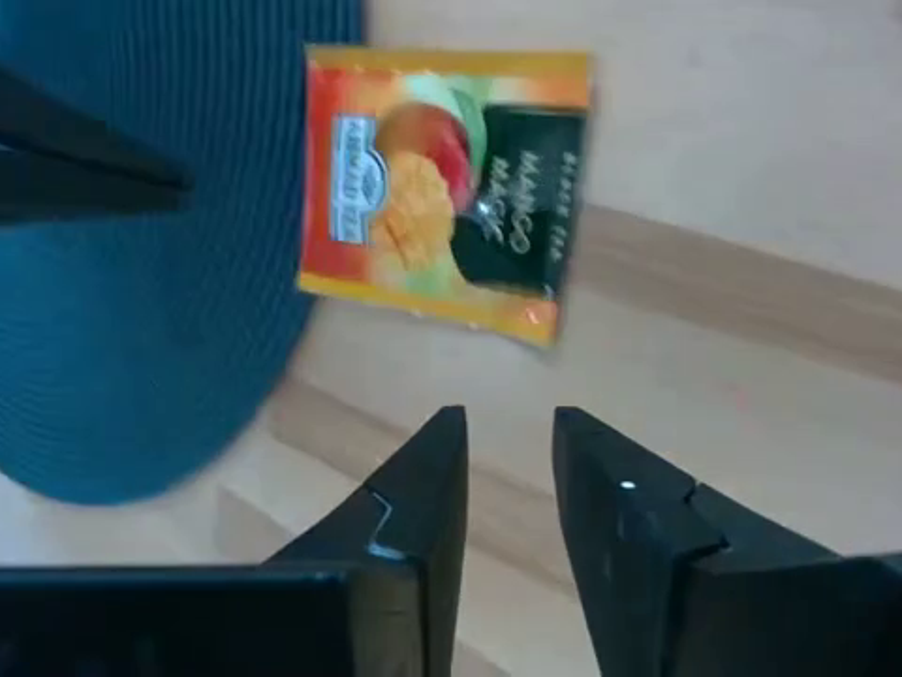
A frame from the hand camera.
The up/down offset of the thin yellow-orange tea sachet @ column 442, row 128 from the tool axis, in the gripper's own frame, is 2.0 in up.
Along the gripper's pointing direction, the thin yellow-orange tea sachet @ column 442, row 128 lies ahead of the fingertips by 2.5 in.
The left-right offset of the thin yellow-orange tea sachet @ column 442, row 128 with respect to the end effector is 0.6 in to the left.
